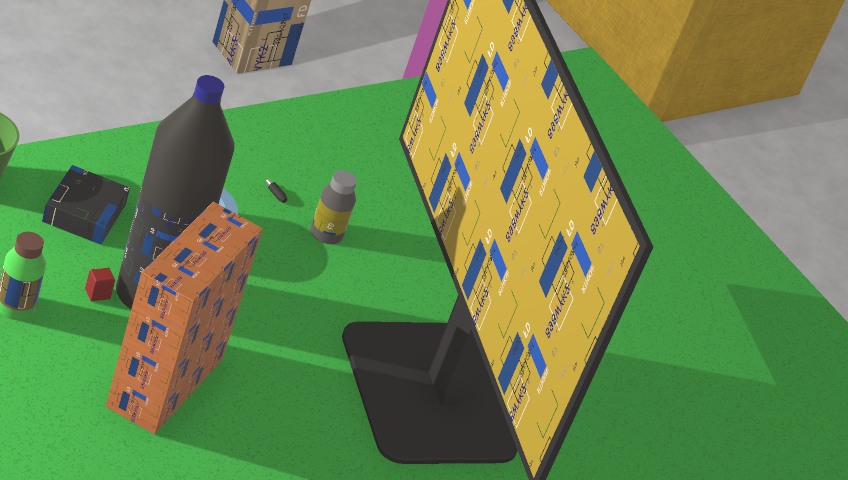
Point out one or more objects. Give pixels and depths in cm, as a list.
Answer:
- monitor (505, 251): 238.5 cm
- box (182, 316): 231.2 cm

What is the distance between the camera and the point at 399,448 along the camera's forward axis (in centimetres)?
249.6

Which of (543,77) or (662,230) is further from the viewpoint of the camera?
(662,230)

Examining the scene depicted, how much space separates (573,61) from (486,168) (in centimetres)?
78.9

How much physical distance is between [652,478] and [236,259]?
22.58 inches

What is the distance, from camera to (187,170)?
2.42 metres

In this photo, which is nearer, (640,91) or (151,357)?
(151,357)

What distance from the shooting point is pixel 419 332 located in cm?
265.0

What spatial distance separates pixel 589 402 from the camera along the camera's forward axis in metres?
2.66

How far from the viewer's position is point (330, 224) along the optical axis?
2.72 meters

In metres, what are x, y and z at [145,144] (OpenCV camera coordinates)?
(-0.348, -0.119, 2.786)

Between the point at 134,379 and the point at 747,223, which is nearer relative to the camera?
the point at 134,379

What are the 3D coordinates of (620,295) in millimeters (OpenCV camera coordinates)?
(188, 53, 2132)

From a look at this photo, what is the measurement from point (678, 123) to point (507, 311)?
2.38 metres

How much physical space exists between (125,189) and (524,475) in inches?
23.18

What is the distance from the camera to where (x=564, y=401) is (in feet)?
7.34

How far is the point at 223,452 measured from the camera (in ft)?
7.97

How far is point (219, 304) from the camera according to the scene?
2399 millimetres
